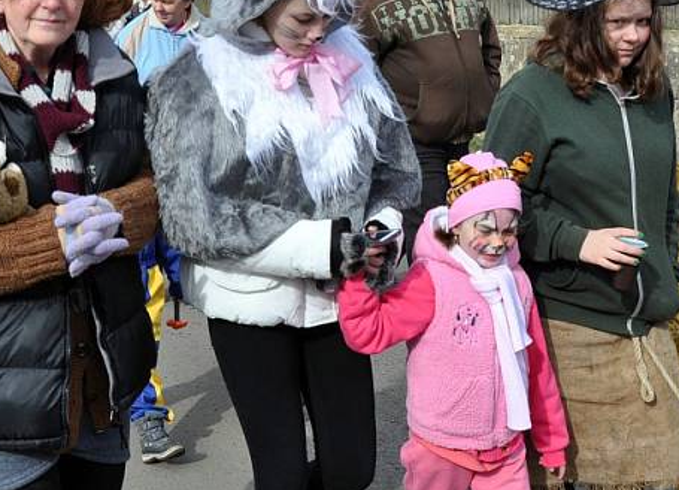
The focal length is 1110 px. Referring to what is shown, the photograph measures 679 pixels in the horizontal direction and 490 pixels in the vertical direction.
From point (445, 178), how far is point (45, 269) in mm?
2886

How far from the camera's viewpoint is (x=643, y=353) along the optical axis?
10.4 feet

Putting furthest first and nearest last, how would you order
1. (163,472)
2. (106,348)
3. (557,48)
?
(163,472), (557,48), (106,348)

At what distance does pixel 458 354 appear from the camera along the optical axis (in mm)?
2955

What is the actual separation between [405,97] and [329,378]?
244cm

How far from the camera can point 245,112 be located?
2755 mm

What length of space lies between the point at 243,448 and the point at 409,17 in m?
2.10

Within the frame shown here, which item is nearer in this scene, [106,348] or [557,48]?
[106,348]

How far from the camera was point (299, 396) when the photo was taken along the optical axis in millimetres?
2911

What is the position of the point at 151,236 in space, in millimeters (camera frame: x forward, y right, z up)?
(2751, -468, 21)

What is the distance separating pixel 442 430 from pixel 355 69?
0.99m

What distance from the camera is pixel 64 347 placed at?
258 centimetres

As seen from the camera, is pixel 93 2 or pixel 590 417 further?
pixel 590 417

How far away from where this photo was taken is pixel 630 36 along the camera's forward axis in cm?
305

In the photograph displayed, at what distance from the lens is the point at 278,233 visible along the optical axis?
2722mm

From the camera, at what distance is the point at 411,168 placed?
122 inches

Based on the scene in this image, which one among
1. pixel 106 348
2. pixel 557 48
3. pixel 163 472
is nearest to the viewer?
pixel 106 348

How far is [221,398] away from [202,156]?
2695 millimetres

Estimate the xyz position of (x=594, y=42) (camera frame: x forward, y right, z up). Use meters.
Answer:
(3.07, 0.71, 0.57)

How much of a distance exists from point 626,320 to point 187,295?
1238mm

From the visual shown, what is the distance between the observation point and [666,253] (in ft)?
10.6

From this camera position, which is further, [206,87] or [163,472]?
[163,472]

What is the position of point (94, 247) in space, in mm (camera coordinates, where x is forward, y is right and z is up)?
(2482, -549, -5)
